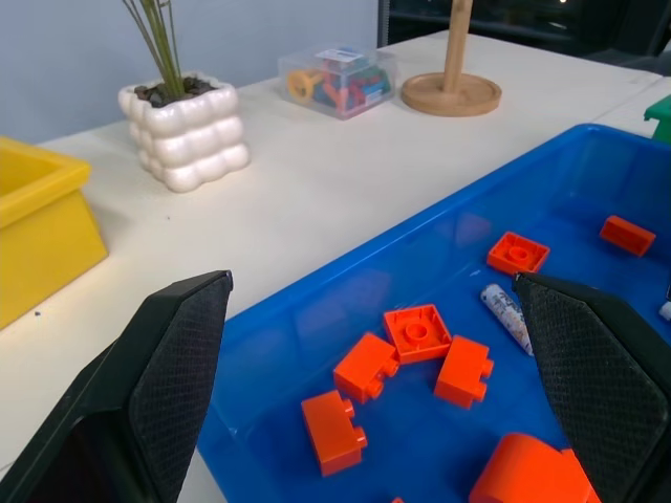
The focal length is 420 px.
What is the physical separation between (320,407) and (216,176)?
27.4 centimetres

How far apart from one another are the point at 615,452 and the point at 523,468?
4.12 inches

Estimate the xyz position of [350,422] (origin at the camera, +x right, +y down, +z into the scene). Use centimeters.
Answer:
(0.8, 7.8, 18.9)

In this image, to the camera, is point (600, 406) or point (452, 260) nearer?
point (600, 406)

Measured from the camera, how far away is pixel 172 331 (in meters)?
0.068

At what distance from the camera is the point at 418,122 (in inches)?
19.26

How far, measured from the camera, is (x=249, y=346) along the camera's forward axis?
0.184 m

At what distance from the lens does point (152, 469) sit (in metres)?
0.061

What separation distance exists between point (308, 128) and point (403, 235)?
304mm

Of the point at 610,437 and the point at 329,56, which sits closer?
the point at 610,437

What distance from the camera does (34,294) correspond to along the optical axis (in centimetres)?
27.6

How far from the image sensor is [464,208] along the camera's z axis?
248mm

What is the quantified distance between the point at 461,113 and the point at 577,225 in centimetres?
23.5

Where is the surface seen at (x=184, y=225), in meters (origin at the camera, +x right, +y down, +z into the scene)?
(-0.126, -0.023, 0.348)

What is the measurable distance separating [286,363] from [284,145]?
30.5cm

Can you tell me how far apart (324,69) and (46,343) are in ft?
1.299

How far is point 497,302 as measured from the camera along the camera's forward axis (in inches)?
9.62

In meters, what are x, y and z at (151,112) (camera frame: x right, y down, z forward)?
(-0.153, -0.119, 0.345)

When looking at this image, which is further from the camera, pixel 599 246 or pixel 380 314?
pixel 599 246

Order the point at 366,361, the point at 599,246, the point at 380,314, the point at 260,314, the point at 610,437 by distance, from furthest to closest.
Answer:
the point at 599,246, the point at 380,314, the point at 366,361, the point at 260,314, the point at 610,437

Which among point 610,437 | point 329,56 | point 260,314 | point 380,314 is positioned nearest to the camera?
point 610,437

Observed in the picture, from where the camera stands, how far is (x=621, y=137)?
30.5 cm

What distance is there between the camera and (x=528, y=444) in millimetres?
161
